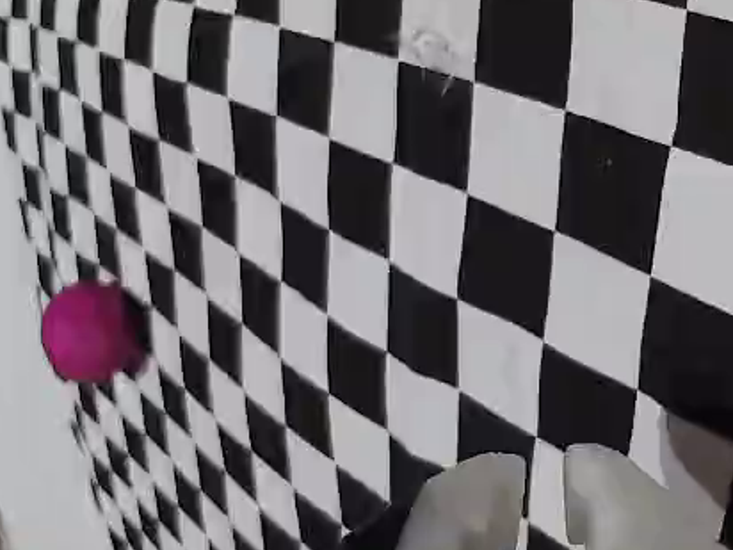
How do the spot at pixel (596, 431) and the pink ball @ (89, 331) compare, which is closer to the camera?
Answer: the spot at pixel (596, 431)
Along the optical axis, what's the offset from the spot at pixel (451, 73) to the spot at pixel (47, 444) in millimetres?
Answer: 308mm
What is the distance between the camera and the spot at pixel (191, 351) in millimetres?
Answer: 283mm
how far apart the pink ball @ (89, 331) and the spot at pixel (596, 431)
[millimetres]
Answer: 189mm
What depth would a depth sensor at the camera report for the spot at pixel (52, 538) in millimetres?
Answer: 540mm
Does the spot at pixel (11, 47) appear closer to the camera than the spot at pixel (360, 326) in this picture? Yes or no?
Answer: no
